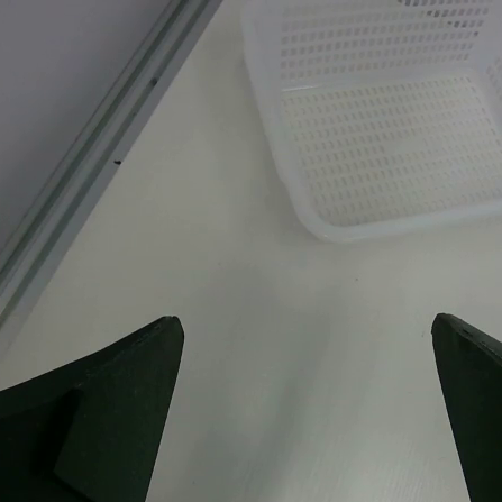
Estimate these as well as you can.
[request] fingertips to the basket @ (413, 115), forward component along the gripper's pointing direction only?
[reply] 39.8 centimetres
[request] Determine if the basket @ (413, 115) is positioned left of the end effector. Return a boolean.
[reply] false
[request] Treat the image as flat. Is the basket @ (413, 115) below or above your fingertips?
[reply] above
